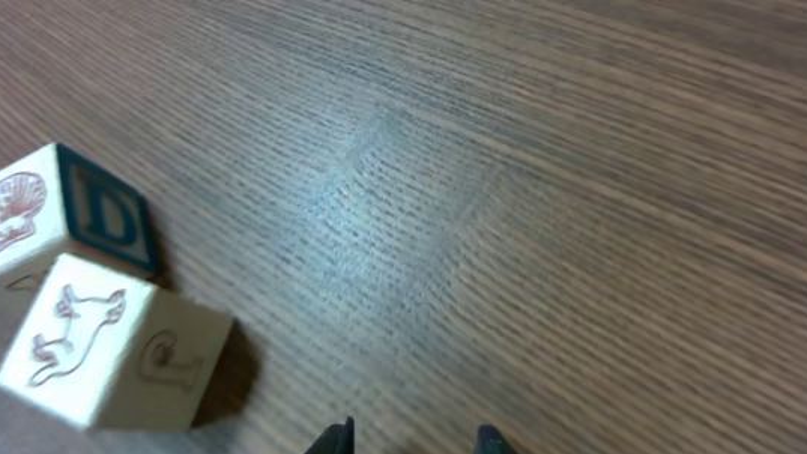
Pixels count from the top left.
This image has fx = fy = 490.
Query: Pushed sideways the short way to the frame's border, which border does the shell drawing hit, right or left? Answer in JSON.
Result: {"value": "left"}
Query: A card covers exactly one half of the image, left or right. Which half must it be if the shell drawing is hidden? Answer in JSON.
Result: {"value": "left"}
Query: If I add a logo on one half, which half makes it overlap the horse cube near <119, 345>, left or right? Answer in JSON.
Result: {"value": "left"}
